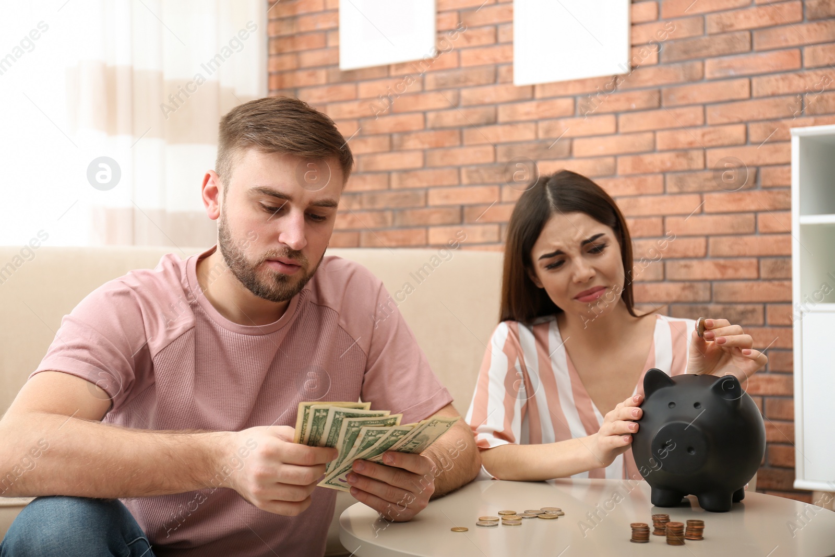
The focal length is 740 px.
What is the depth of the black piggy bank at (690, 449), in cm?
128.0
